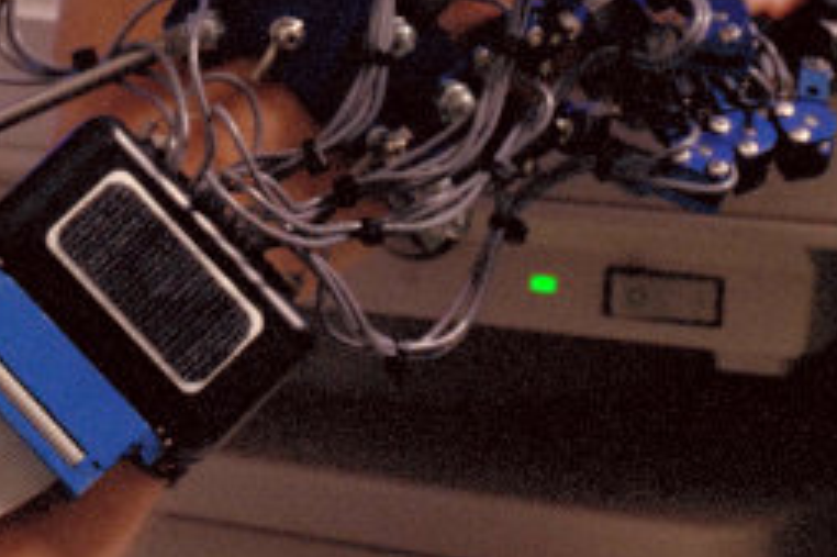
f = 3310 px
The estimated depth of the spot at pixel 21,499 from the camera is 0.675 m.
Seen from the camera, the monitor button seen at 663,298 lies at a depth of 0.833 m.
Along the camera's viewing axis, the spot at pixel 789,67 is 0.747 m out.
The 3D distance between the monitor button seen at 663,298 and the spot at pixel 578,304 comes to 0.023 m.
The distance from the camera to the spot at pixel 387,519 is 0.815 m.
